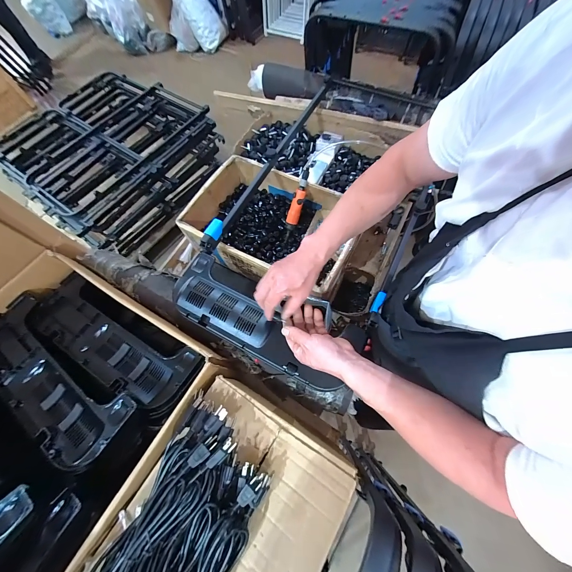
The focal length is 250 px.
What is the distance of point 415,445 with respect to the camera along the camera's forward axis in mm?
368

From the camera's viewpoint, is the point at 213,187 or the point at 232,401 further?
the point at 213,187

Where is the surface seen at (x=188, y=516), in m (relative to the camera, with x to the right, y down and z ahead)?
(-0.161, 0.382, 0.411)

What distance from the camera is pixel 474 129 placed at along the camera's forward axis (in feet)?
0.930

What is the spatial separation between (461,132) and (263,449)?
612mm

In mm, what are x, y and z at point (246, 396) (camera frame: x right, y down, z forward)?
(-84, 233, 522)

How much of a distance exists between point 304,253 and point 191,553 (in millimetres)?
542

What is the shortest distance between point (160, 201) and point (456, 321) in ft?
5.936

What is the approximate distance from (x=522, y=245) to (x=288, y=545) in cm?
57.2

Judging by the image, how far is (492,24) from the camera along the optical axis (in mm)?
737

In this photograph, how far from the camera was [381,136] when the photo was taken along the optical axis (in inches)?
36.52

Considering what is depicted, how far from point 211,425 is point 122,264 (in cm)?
54.9

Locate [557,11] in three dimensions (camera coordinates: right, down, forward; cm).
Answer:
(22.7, -23.0, 20.7)

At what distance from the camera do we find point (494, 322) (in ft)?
0.867

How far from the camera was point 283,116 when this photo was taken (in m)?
1.024

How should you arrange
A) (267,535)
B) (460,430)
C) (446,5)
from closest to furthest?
(460,430), (267,535), (446,5)

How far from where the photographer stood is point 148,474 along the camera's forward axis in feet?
1.549

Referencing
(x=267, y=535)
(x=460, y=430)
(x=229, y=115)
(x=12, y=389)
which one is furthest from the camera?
(x=229, y=115)

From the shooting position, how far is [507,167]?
236 mm

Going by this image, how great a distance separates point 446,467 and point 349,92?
3.807ft

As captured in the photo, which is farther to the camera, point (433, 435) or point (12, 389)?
point (12, 389)

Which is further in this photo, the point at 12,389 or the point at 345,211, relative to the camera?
the point at 12,389

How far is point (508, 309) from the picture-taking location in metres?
0.250
